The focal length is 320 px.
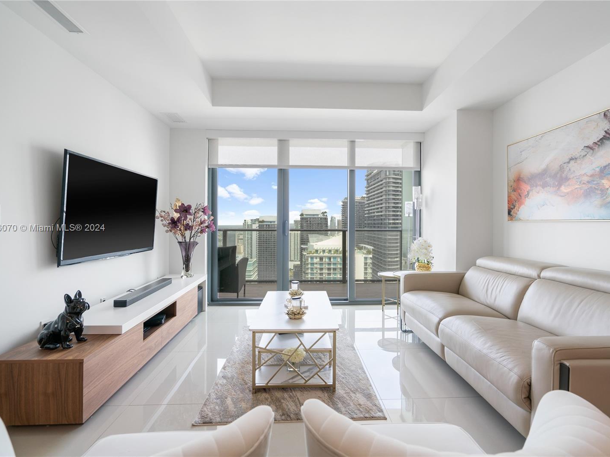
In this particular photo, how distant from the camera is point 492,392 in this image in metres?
1.85

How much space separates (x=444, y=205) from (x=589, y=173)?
1670mm

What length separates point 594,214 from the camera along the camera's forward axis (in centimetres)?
235

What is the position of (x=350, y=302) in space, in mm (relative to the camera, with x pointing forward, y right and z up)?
(4815, 688, -1123)

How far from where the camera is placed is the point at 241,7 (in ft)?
7.87

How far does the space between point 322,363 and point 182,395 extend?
3.53ft

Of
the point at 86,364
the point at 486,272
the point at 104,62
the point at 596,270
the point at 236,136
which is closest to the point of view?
the point at 86,364

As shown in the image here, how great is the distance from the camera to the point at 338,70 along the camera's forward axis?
3.33 metres

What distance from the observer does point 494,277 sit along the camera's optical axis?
2.95m

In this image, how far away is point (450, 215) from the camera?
150 inches

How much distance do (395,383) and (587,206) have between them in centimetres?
201

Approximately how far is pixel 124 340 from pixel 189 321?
164cm

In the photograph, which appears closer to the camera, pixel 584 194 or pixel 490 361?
pixel 490 361

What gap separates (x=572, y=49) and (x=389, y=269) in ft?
10.8

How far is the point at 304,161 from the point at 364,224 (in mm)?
1324

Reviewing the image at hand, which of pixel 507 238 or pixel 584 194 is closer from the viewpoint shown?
pixel 584 194

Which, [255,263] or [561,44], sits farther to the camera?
[255,263]

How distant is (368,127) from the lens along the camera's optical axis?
4.30m

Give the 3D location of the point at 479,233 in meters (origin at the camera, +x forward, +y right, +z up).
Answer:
(3.66, 2.03, -0.06)

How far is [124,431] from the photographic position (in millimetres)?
1841

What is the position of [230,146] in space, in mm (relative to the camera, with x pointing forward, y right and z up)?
(4574, -1063, 1169)

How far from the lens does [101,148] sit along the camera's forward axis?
289cm

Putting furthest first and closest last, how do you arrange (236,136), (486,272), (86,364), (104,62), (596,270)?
(236,136) > (486,272) > (104,62) > (596,270) > (86,364)
